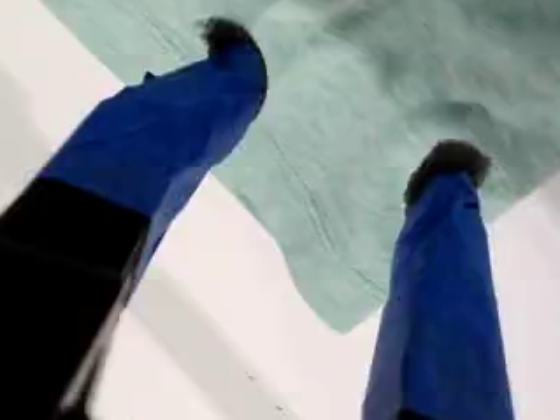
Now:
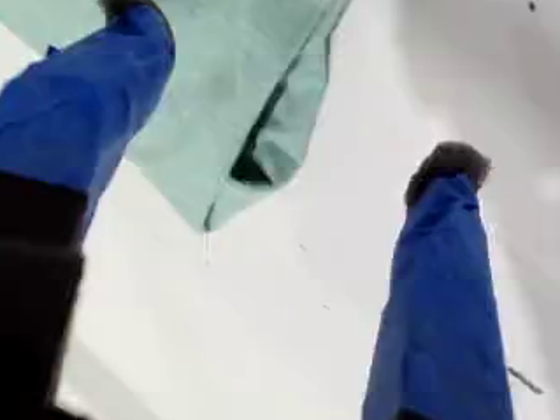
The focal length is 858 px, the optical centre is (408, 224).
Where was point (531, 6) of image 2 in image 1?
out of view
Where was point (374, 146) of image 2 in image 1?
out of view
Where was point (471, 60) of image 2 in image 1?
out of view
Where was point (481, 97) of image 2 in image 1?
out of view
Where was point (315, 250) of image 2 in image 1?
out of view
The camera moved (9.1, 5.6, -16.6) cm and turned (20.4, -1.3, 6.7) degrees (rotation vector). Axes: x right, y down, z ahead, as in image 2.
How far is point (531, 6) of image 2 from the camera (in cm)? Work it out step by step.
In image 1: out of view, so can't triangulate
Depth by eye ≈ 28.3 cm
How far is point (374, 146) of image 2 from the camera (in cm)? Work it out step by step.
In image 1: out of view, so can't triangulate
Depth by eye ≈ 32.5 cm
